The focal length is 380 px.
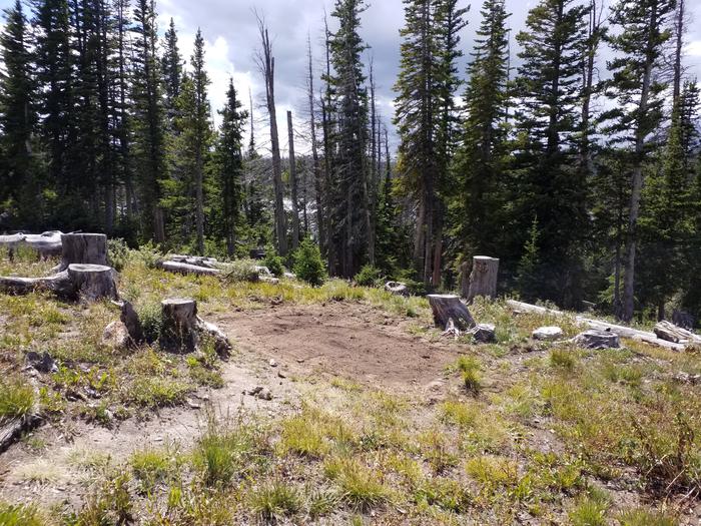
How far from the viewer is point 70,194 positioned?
25.5 meters

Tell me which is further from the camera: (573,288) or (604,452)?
(573,288)

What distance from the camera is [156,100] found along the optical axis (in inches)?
1075

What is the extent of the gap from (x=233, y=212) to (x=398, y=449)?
28407 millimetres

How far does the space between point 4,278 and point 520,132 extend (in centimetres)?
2217

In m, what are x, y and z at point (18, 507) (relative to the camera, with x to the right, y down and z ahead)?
(-2.16, 1.59, 2.48)

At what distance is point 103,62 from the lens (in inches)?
1073

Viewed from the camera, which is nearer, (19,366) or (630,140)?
(19,366)

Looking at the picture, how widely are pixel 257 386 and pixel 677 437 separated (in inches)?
209

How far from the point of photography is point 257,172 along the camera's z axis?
31.5 meters

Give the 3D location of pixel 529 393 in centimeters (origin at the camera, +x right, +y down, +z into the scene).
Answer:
(278, 202, 594)

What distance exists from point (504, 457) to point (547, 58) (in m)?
22.0

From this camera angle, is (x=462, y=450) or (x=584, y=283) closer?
(x=462, y=450)

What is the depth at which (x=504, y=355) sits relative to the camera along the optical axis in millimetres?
7828

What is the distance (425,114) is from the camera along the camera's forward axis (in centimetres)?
2197

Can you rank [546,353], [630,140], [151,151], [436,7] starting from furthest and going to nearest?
[151,151], [436,7], [630,140], [546,353]

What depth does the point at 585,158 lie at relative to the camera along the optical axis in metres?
19.8

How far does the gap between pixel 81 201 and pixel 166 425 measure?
26826 mm

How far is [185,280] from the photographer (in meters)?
10.9

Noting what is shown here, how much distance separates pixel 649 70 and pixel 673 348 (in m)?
14.8

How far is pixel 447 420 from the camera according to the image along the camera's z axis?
200 inches

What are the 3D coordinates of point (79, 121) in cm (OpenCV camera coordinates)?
(-1881, -980, 2653)

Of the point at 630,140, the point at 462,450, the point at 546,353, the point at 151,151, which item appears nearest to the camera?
the point at 462,450
